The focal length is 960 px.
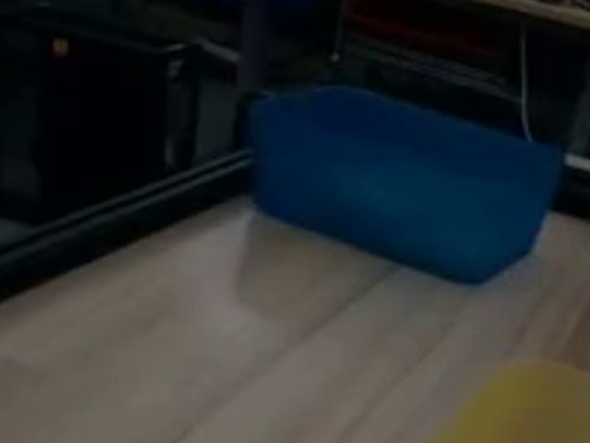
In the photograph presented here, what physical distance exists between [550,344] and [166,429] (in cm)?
22.1

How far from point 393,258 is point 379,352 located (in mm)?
123

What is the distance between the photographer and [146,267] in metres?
0.553

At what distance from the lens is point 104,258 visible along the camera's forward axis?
1.822ft

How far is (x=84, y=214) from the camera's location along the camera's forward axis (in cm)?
56.9

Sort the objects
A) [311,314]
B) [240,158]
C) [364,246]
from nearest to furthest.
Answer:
[311,314] → [364,246] → [240,158]

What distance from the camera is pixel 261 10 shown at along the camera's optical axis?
11.411 ft

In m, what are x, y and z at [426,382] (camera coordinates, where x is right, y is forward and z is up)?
(0.063, 0.459, -0.078)

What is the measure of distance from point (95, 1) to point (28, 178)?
126.7cm

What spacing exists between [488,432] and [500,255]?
0.897ft

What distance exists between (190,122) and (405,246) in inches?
83.03

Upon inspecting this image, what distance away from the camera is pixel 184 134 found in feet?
8.638

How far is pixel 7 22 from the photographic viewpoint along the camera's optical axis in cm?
266.9

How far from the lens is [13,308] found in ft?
1.603

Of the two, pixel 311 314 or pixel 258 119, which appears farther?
pixel 258 119

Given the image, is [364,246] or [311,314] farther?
[364,246]

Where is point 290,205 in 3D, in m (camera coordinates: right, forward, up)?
(0.000, 0.632, 0.009)

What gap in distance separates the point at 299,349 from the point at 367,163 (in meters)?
0.157

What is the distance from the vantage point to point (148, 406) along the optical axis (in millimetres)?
419

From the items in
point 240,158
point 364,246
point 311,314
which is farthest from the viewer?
point 240,158

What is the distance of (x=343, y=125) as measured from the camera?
71.4cm

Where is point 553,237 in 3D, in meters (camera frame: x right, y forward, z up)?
(0.186, 0.677, -0.010)
